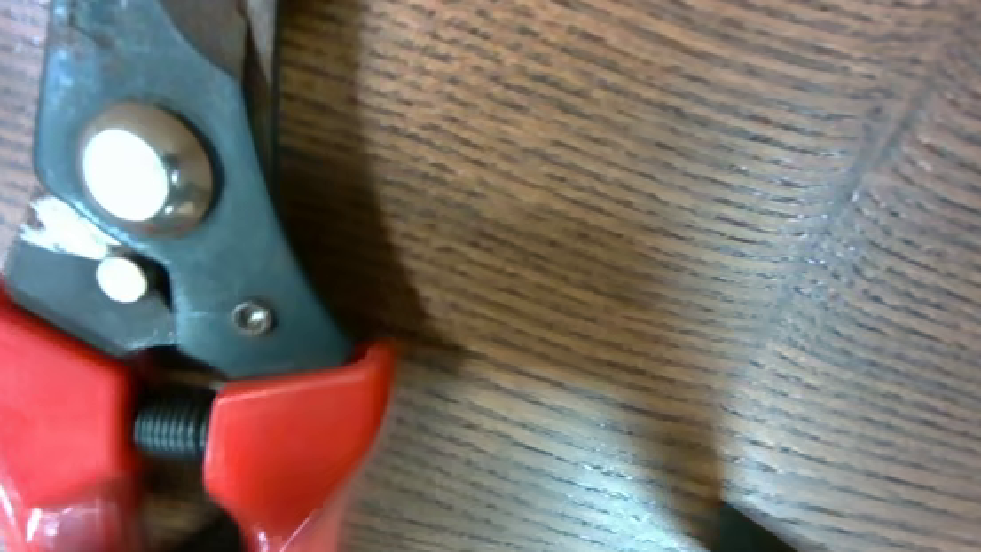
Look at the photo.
> Please state the horizontal and vertical adjustment that aligns the gripper's axis with the pliers at (156, 345).
left by 41 millimeters, then up by 38 millimeters
